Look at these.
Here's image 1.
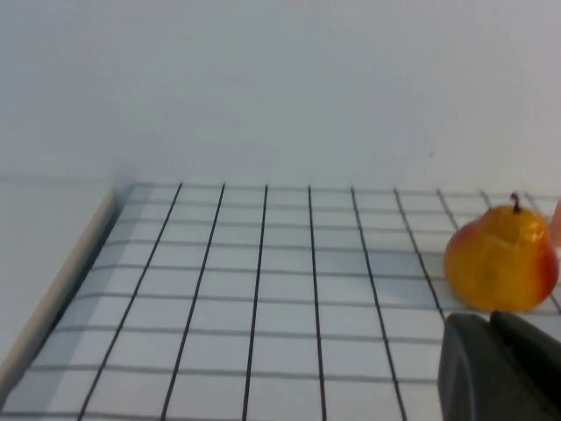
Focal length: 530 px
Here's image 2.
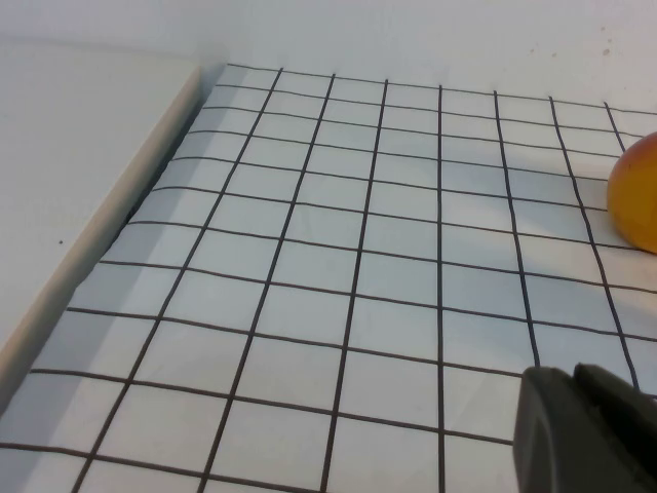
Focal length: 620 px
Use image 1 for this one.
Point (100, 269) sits 0.413 m from the camera.
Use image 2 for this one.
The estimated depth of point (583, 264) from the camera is 0.345 m.
